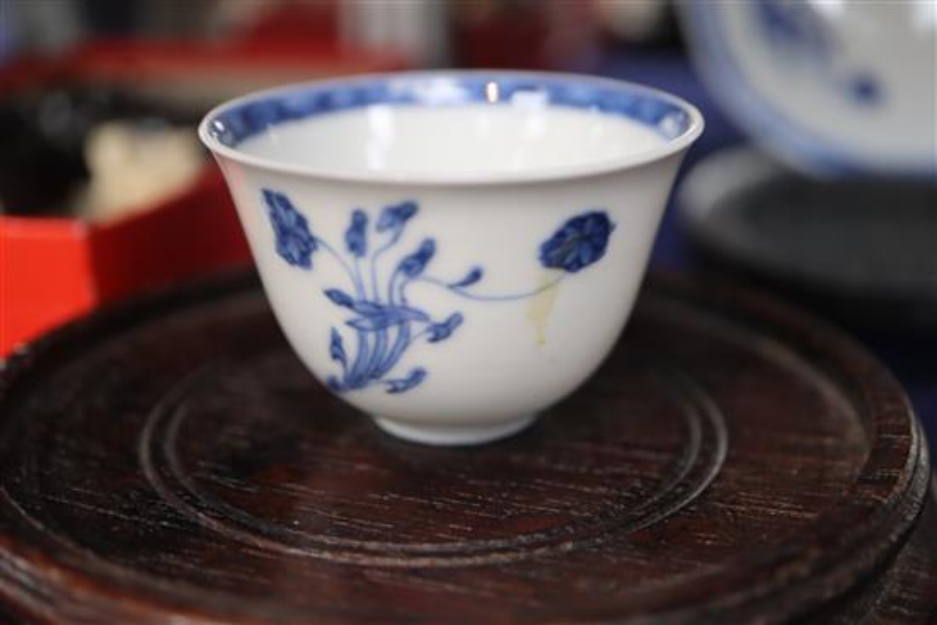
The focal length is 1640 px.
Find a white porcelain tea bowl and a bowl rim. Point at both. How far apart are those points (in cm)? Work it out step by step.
White porcelain tea bowl: at (452, 232), depth ≈ 24.8 cm
Bowl rim: at (454, 176), depth ≈ 24.2 cm
Gap in the image plane ≈ 0.8 cm
Depth gap = 24.8 - 24.2 = 0.6 cm
Straight-line distance = √(gap in the image plane² + depth gap²) = √(0.8² + 0.6²) = 1.0 cm
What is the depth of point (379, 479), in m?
0.270
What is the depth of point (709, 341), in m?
0.325
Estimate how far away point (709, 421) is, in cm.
29.0
